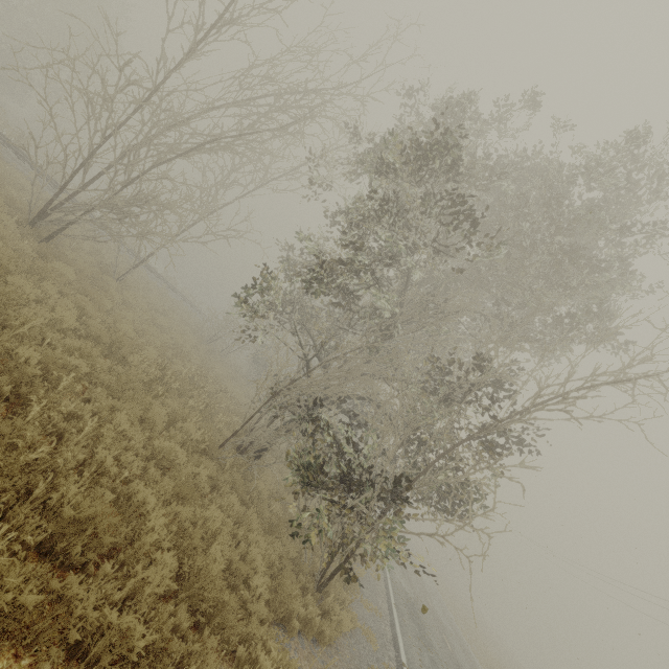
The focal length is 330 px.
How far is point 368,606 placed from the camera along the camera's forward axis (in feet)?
36.3

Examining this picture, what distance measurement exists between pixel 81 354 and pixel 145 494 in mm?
3853

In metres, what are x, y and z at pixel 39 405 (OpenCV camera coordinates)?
(-4.04, 0.97, 4.58)

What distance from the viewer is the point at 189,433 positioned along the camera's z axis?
29.1 feet

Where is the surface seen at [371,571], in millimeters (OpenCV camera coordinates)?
(1702, 10860, 15344)

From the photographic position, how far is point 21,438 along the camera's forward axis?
14.7ft

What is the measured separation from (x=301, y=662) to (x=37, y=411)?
6.03 meters

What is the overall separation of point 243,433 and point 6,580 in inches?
388

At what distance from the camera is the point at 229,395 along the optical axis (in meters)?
16.5

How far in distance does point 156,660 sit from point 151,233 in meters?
12.2

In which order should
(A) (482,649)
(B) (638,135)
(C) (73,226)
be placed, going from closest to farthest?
(B) (638,135), (C) (73,226), (A) (482,649)

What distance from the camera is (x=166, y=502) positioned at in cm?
621

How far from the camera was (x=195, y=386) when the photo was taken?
517 inches

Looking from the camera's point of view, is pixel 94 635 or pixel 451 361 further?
pixel 451 361

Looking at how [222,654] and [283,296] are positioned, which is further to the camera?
[283,296]

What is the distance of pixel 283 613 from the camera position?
20.5ft

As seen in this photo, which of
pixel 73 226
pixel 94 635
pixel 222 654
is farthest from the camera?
pixel 73 226

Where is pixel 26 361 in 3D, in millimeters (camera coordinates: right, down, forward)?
(-5245, 454, 5699)

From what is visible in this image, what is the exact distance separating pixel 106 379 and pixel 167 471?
8.18ft

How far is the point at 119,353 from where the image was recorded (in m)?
9.20

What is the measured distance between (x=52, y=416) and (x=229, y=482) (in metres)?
4.74

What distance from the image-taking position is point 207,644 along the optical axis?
402cm

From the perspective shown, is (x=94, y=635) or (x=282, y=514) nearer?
(x=94, y=635)
